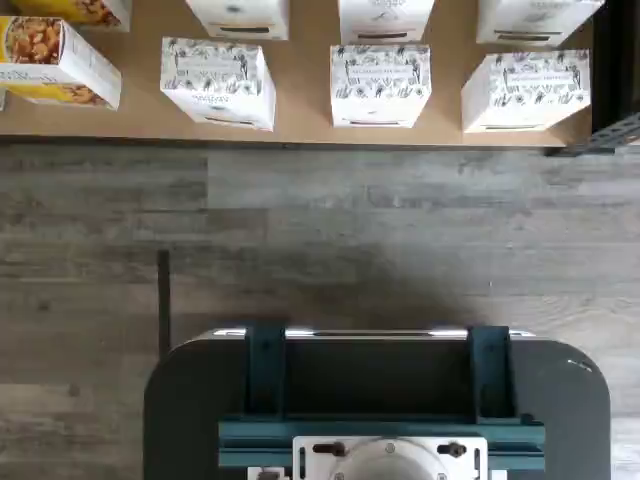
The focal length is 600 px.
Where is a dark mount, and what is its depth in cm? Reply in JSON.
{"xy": [379, 399], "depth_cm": 64.9}
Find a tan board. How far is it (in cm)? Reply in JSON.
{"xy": [300, 116], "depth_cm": 91.2}
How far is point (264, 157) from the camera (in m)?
0.986
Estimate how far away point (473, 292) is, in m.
0.974
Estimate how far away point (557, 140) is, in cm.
89.8
